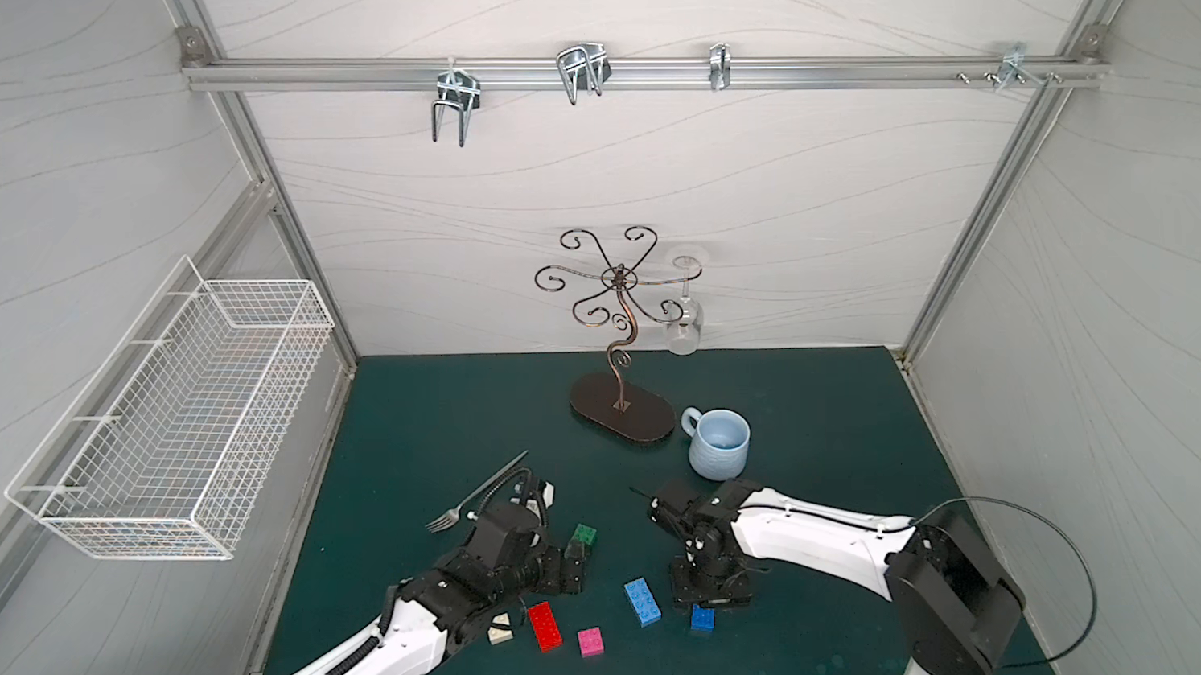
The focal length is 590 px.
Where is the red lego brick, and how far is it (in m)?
(549, 637), 0.851 m
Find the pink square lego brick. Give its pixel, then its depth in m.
(590, 640), 0.850 m
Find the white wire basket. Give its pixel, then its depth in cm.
(159, 453), 68.8 cm
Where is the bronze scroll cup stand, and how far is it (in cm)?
(612, 407), 113.0 cm
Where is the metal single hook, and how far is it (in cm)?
(719, 72), 79.7 cm
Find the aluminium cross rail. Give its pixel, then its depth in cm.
(555, 72), 68.5 cm
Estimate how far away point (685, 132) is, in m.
0.896
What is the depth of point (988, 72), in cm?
80.6
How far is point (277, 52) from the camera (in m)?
0.814
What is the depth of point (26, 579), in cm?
53.8
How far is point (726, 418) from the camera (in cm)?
105.9
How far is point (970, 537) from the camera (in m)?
0.505
